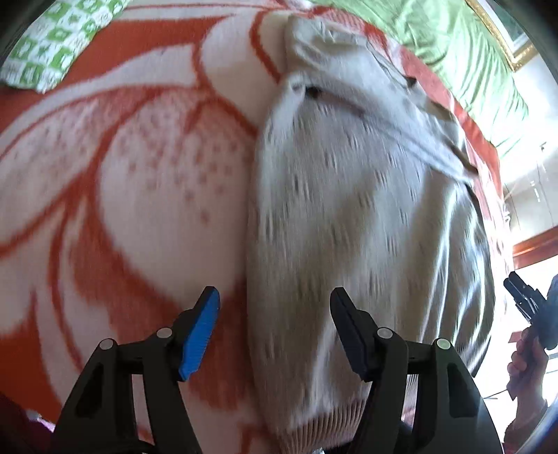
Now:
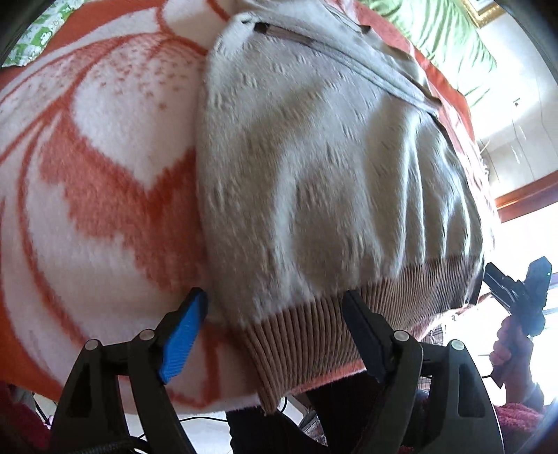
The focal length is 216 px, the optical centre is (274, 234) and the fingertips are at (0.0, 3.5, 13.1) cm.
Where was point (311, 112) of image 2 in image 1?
[361, 230]
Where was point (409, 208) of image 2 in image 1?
[430, 318]
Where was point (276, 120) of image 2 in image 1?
[327, 251]
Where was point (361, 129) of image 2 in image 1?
[403, 234]
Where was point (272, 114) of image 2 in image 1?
[324, 242]
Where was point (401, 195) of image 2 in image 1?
[426, 311]
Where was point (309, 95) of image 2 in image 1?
[360, 203]
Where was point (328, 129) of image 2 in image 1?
[373, 249]
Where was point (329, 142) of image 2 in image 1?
[372, 266]
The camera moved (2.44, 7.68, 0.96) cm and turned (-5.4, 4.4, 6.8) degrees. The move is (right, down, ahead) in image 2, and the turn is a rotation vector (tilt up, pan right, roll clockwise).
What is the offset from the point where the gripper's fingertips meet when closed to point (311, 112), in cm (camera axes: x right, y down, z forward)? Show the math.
Match in image 1: (361, 230)
Lens distortion: too large to triangulate
Depth ≈ 16.0 cm
Right of the camera ≈ 3.2 cm
Down from the camera ≈ -10.3 cm
From the fingertips = (right, down, depth) - fingertips = (3.2, -10.3, 16.0) - (0.0, 3.5, 13.1) = (3.2, -13.8, 2.9) cm
Between the fingers? no
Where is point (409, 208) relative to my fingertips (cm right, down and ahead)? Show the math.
Match in image 1: (430, 318)
Lens distortion: too large to triangulate
Depth ≈ 18.3 cm
Right of the camera ≈ 13.5 cm
Down from the camera ≈ -2.6 cm
From the fingertips = (right, down, depth) - fingertips = (13.5, -2.6, 18.3) - (0.0, 3.5, 13.1) = (13.5, -6.1, 5.2) cm
Between the fingers? no
